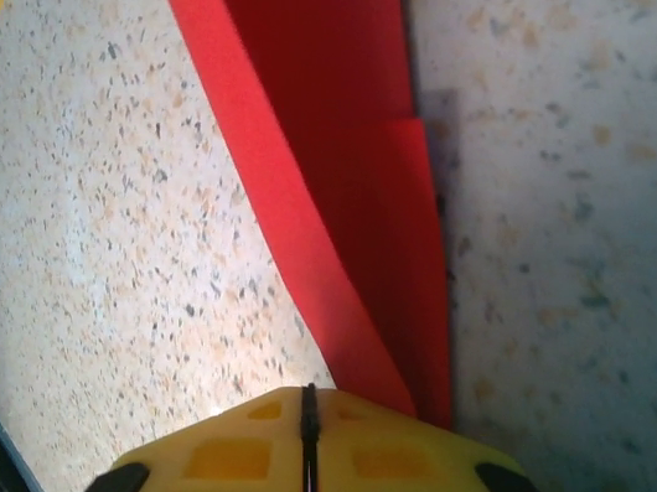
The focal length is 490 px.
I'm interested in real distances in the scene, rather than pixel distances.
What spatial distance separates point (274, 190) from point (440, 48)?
3.5 centimetres

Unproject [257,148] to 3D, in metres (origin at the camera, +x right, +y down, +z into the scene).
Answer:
(-0.013, -0.017, 0.084)

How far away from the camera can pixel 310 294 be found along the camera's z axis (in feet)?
0.29

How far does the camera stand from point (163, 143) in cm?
12.2

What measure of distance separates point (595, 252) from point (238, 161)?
0.200ft

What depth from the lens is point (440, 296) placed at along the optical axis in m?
0.07

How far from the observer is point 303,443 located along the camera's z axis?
0.241 ft

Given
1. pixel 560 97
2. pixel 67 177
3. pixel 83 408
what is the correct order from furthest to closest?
pixel 83 408
pixel 67 177
pixel 560 97

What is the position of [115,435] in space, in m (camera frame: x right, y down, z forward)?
(-0.085, 0.076, 0.190)

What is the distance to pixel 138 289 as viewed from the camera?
0.15 m

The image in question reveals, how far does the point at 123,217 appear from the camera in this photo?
145 mm

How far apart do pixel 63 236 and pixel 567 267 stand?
0.18 metres

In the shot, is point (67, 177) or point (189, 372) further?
point (67, 177)

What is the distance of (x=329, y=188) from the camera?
0.07m

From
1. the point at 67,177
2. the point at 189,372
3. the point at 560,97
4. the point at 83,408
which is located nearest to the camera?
the point at 560,97

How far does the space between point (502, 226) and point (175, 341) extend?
103mm

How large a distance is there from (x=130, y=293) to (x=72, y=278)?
0.161 feet

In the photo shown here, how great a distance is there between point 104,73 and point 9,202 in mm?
127

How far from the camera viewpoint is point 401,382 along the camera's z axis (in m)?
0.08

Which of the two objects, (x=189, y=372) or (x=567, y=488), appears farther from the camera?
(x=189, y=372)

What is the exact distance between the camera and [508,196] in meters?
0.07

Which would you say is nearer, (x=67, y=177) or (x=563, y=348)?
(x=563, y=348)

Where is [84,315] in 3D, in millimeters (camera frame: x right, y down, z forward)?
(-95, 27, 184)
